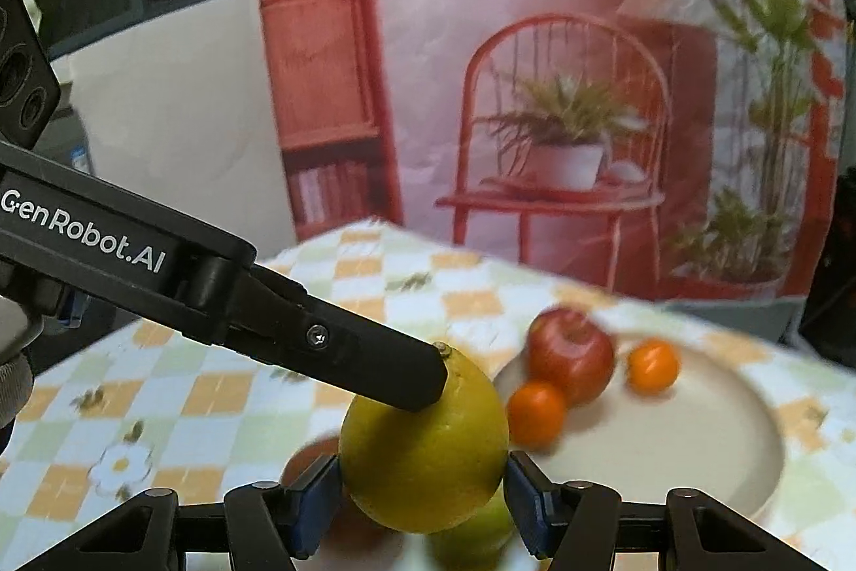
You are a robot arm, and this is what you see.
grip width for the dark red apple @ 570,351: 6.1 cm
